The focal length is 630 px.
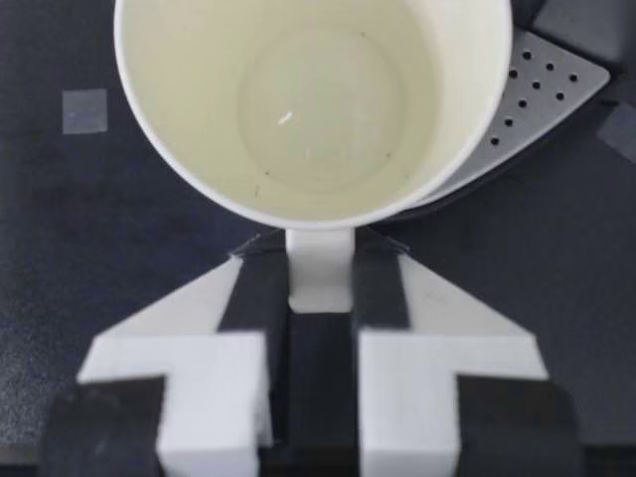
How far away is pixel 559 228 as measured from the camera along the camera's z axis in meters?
0.26

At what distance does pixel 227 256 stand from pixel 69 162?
0.08m

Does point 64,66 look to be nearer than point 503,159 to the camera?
No

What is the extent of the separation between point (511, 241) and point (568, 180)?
0.04m

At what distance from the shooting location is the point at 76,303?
25.8cm

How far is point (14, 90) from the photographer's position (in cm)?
26.9

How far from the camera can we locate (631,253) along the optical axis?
0.25 meters

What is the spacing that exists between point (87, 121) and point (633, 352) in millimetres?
241

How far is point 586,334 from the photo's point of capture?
251 millimetres

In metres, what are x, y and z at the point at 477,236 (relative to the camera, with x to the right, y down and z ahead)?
(0.066, -0.005, 0.257)

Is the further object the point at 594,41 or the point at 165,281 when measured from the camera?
the point at 165,281

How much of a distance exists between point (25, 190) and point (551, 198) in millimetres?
217

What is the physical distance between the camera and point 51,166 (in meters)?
0.27

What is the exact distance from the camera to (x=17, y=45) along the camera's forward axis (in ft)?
0.89

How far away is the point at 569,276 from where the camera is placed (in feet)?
0.83

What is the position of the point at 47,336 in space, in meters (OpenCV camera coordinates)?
(-0.108, 0.036, 0.256)

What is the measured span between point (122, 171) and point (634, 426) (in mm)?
229

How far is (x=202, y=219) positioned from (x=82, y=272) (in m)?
0.05

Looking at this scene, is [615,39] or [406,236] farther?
[406,236]

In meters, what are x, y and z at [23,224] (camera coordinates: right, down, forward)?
(-0.121, -0.010, 0.262)

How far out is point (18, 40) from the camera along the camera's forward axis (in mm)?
271
